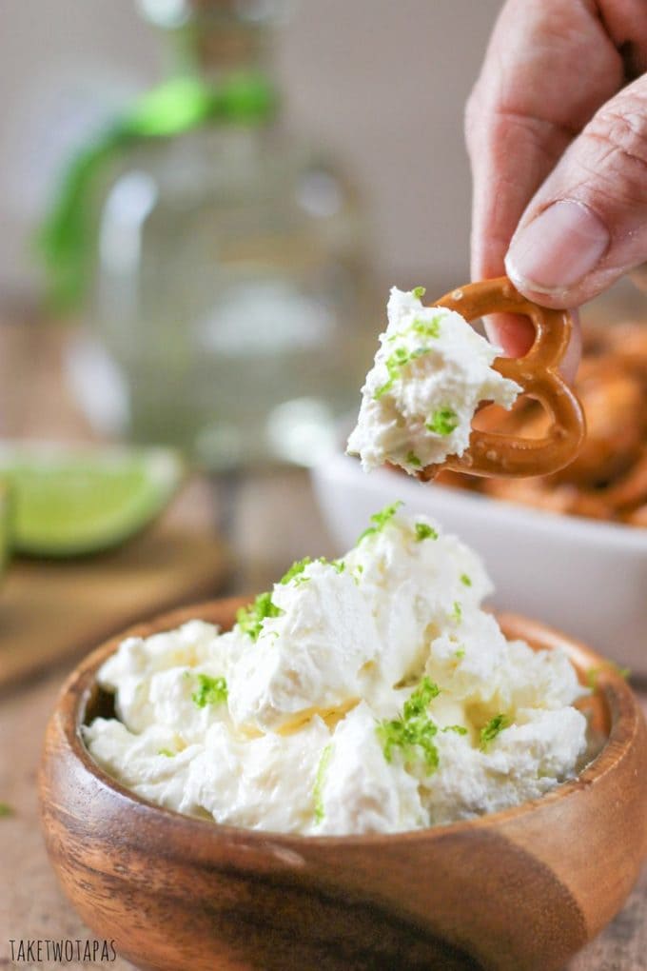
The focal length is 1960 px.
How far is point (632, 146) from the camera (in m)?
0.442
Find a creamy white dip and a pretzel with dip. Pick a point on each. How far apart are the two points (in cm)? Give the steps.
Creamy white dip: pixel (347, 698), depth ≈ 40.9 cm
Pretzel with dip: pixel (463, 386), depth ≈ 41.4 cm
Offset across the image ≈ 7.0 cm
Depth offset = 41.4 - 40.9 = 0.5 cm
Distance = √(offset across the image² + depth offset²) = √(7.0² + 0.5²) = 7.0 cm
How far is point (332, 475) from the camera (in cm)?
60.6
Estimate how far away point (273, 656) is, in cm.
40.7
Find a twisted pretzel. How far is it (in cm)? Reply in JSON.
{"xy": [532, 384], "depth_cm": 43.5}
